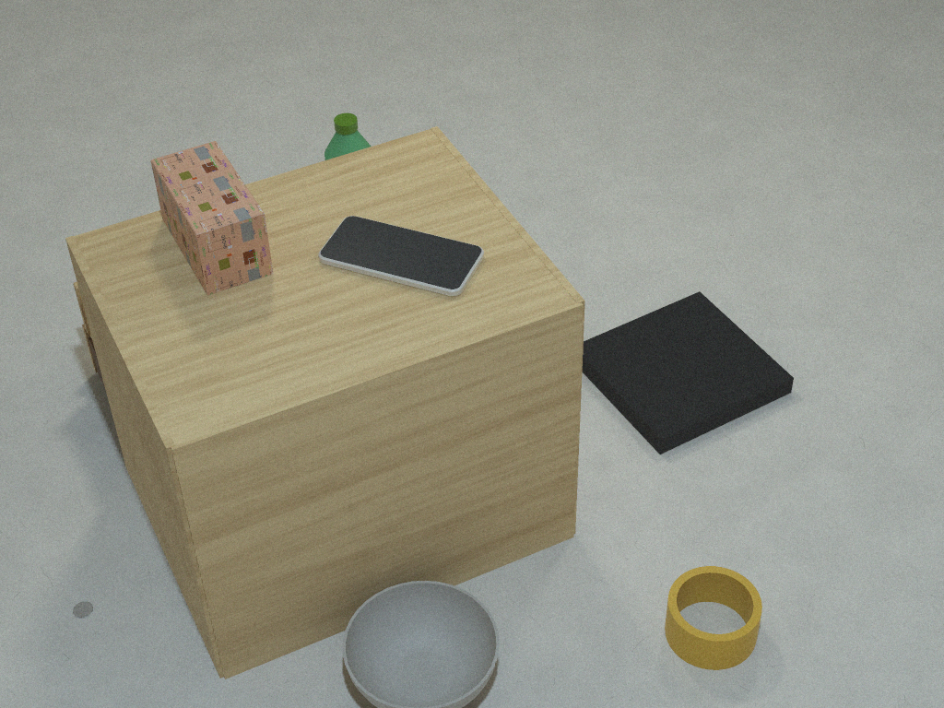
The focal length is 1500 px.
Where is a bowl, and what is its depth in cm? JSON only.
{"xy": [420, 646], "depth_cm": 151.4}
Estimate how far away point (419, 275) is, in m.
1.413
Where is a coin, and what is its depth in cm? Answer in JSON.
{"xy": [83, 609], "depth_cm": 156.0}
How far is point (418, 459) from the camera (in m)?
1.421
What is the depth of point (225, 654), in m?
1.471
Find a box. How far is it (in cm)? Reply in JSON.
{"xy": [682, 371], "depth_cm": 176.5}
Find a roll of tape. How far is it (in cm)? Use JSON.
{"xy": [720, 592], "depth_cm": 153.9}
